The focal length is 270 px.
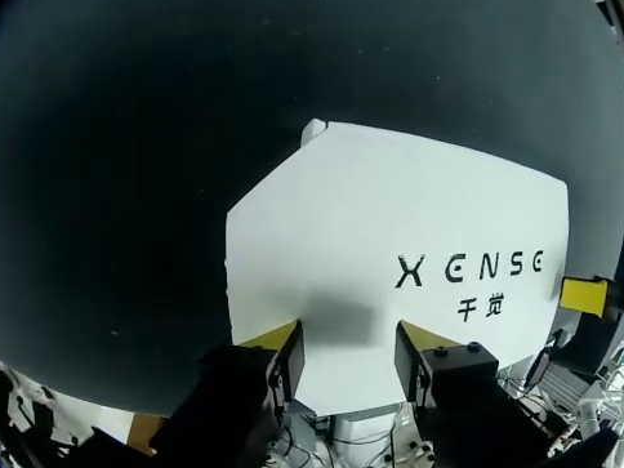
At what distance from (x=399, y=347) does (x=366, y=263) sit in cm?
4.1

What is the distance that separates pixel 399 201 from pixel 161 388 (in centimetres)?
20.1

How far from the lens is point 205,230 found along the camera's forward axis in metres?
0.14

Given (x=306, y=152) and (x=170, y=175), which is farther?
(x=170, y=175)

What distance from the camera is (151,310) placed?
0.14m

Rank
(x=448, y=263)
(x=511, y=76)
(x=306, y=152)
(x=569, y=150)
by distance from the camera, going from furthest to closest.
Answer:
(x=569, y=150) > (x=511, y=76) > (x=448, y=263) > (x=306, y=152)

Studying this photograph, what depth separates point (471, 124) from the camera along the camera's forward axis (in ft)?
0.51

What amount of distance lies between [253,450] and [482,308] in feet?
0.48

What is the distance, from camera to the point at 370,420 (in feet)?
2.64

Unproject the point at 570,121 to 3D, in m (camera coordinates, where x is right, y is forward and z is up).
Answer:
(0.284, 0.180, 0.129)

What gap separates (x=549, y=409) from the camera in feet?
3.25

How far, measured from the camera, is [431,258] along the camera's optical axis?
123 millimetres

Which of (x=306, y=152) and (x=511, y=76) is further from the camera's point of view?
(x=511, y=76)

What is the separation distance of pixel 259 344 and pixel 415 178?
0.10 metres

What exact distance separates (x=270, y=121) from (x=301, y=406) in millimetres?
194

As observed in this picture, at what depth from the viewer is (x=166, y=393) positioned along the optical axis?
0.15m

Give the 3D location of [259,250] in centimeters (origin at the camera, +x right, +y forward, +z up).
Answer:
(-2.1, 11.0, -0.7)

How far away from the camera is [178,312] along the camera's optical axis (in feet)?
0.48

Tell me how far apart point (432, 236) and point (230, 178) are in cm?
10.6

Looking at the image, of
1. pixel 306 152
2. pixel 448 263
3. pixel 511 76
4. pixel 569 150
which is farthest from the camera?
pixel 569 150

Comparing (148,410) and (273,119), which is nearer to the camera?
(273,119)

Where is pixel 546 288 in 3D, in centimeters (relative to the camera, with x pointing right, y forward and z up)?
(17.8, 14.9, -4.4)

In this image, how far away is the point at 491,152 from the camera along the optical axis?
165mm
